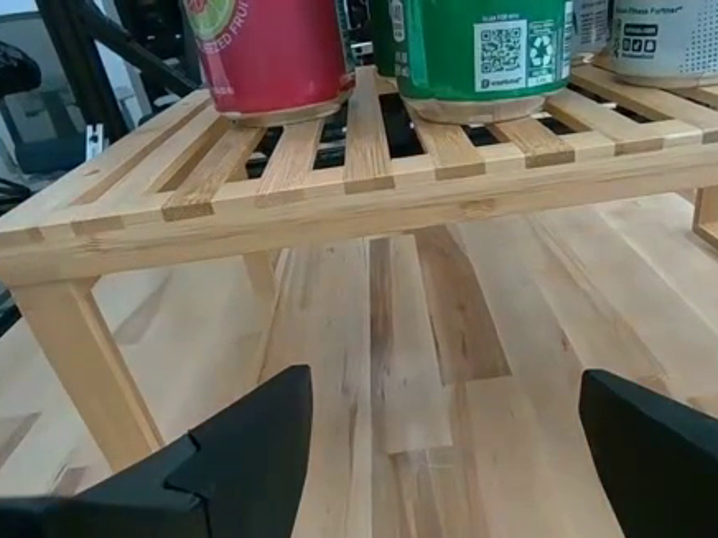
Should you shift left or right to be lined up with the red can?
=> left
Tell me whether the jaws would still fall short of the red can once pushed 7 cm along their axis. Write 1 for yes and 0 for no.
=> 1
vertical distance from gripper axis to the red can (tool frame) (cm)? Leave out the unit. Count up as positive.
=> +7.3
